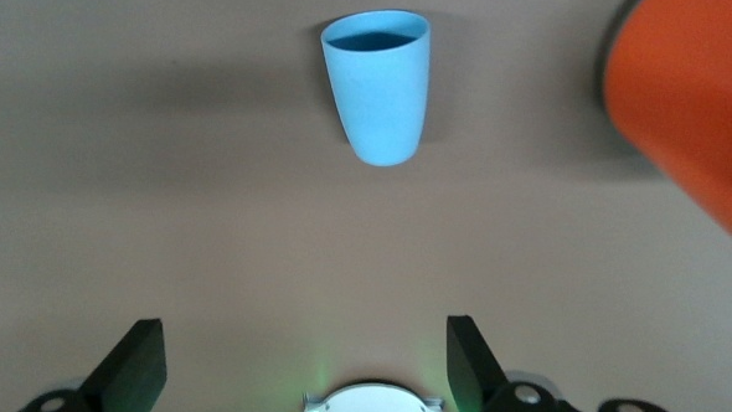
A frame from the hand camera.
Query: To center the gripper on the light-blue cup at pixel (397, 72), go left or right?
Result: right
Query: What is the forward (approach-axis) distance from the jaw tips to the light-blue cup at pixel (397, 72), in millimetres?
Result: 176
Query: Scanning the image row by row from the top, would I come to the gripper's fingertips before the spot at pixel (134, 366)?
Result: yes
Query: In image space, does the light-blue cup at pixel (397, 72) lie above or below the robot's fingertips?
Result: above
